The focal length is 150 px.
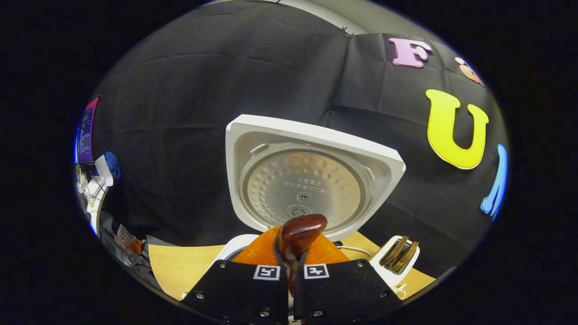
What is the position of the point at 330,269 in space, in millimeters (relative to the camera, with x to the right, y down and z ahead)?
(24, 69, 62)

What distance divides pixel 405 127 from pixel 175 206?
1.315 metres

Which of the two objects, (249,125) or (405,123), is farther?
(405,123)

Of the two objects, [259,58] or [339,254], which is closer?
[339,254]

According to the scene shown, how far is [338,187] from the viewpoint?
184 mm

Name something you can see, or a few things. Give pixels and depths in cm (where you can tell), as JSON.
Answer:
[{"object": "spoon handle", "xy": [300, 233], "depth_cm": 8.2}, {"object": "white holder", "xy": [398, 263]}, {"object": "lid", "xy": [303, 189]}]

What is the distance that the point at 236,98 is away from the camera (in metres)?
0.676

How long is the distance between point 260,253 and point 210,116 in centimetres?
81.0

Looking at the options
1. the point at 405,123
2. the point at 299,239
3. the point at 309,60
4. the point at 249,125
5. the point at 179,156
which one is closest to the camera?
the point at 299,239

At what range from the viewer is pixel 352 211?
20.3 cm

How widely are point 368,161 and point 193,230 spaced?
1.198 metres

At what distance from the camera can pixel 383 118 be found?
1.524ft

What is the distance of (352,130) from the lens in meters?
0.559

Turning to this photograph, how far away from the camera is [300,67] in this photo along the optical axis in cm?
59.4

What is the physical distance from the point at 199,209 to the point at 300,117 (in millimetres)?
917

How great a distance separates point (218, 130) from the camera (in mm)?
725

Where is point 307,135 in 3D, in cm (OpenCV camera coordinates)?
(1.7, -3.3, 14.2)

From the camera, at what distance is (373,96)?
460mm
